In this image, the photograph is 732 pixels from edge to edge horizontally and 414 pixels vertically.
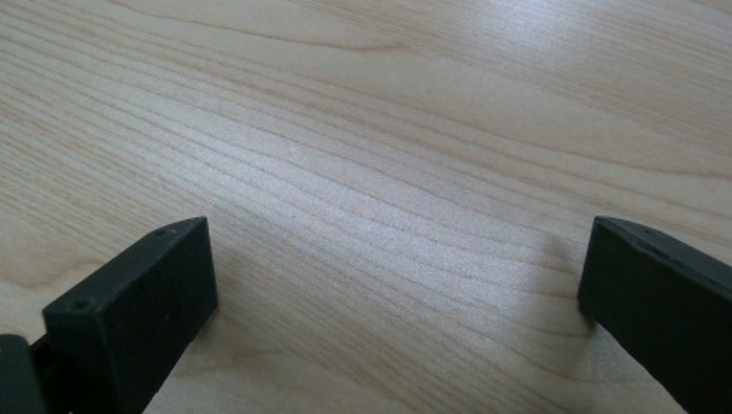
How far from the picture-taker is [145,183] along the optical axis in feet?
0.346

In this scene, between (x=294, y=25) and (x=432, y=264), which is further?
(x=294, y=25)

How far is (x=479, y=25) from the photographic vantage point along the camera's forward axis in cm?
12.1

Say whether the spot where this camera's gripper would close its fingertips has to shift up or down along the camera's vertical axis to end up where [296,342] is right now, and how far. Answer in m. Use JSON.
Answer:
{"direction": "down", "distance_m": 0.027}

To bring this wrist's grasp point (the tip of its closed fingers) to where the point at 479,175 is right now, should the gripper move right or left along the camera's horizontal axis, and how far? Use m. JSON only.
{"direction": "right", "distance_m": 0.023}

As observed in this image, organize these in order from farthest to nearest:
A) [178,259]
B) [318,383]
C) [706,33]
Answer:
1. [706,33]
2. [318,383]
3. [178,259]

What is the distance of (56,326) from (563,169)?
0.116 m

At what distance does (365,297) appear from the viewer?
9.6cm

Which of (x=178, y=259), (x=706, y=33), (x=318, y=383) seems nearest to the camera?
(x=178, y=259)

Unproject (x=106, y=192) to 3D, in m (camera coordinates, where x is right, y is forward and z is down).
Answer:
(-0.073, 0.105, -0.004)

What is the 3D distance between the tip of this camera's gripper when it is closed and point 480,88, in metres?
0.050

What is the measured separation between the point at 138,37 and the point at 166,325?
0.101 m

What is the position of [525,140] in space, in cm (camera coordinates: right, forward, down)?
(4.7, 10.9, -1.9)

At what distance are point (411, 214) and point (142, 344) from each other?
67 millimetres

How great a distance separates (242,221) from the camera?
0.335ft

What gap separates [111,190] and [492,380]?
11.3cm

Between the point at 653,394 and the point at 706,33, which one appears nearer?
the point at 653,394

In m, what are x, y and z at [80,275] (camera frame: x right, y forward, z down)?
(-0.075, 0.098, 0.018)

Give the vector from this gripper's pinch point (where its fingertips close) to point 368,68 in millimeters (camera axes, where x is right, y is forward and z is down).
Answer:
(-8, 4, -50)

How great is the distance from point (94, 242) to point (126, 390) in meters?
0.060

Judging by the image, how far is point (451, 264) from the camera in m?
0.098

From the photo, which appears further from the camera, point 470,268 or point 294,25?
point 294,25

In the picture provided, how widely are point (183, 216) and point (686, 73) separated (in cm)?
15.5

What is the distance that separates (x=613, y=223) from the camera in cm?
7.7

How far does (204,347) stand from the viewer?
93 mm

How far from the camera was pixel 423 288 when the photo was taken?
97 millimetres

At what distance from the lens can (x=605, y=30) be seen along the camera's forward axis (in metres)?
0.120
